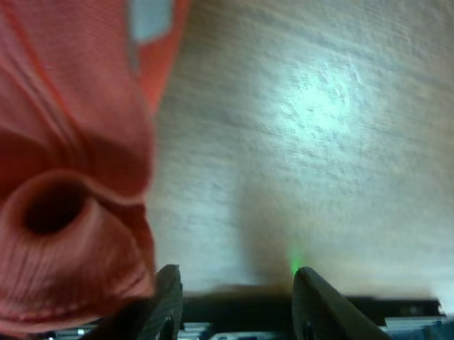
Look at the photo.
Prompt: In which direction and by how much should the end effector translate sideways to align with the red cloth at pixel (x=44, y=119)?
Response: Left: 61 millimeters.

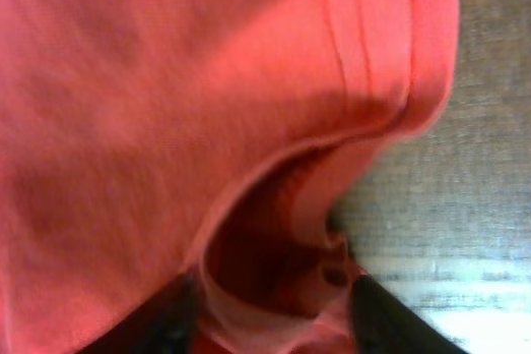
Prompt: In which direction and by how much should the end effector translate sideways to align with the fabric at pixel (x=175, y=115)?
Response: Left: 28 millimeters.

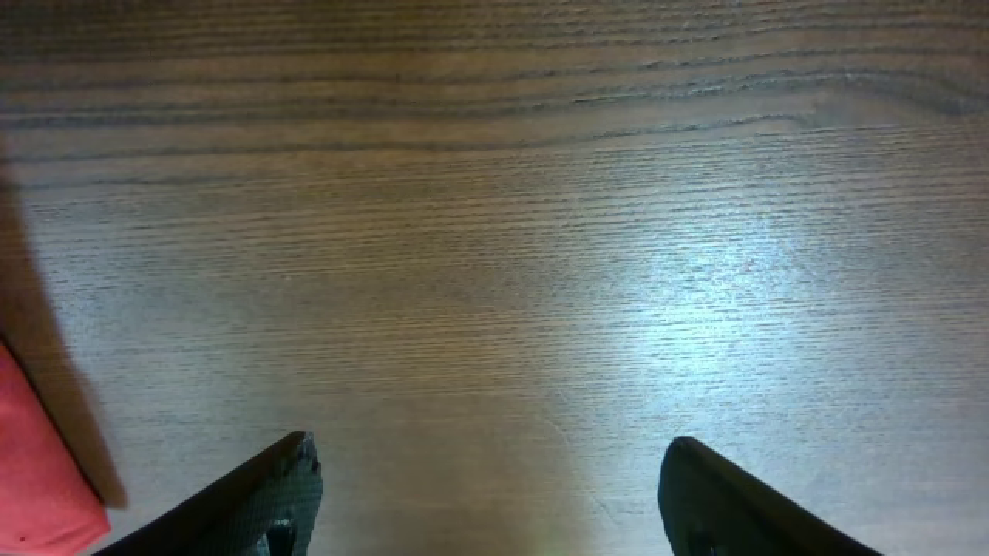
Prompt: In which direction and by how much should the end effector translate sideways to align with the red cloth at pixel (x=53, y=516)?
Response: Left: 198 millimeters.

